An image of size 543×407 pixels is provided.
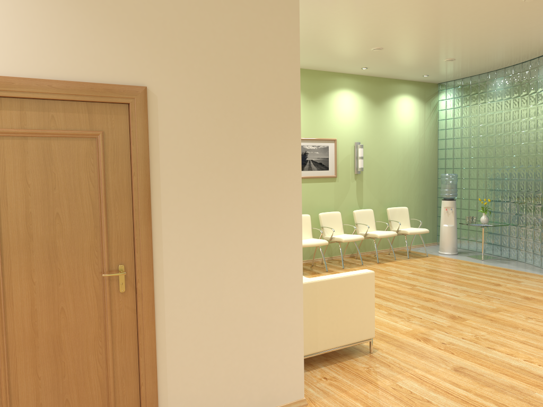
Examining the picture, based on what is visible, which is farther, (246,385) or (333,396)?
(333,396)

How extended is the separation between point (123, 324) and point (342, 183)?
6.38 meters

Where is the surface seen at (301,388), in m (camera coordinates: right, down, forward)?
(0.21, 1.29, 3.27)

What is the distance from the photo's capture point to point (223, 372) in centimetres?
296

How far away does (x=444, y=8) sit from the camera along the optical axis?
5.08 m

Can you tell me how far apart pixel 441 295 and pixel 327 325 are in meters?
2.73

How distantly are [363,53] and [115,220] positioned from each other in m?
5.46

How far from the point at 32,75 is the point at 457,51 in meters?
6.33

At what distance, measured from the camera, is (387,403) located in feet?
10.8

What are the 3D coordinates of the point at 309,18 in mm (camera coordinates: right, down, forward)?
(430, -2099, 5327)

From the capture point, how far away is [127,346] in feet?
8.72

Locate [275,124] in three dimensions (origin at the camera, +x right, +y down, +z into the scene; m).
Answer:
(0.03, -0.51, 3.06)

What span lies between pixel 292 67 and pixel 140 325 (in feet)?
6.12

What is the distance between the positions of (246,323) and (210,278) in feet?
1.32

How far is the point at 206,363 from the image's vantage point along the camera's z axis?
2899 millimetres

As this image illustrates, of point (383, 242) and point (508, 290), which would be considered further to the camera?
point (383, 242)

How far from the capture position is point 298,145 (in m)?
3.15

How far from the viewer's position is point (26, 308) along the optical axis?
94.0 inches

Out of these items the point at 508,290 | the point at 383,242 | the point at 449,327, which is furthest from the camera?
the point at 383,242

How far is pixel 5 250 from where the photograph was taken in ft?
7.64

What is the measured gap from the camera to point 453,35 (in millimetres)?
6119

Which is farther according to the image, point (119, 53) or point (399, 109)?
point (399, 109)

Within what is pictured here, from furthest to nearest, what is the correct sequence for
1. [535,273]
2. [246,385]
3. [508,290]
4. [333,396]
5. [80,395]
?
[535,273], [508,290], [333,396], [246,385], [80,395]
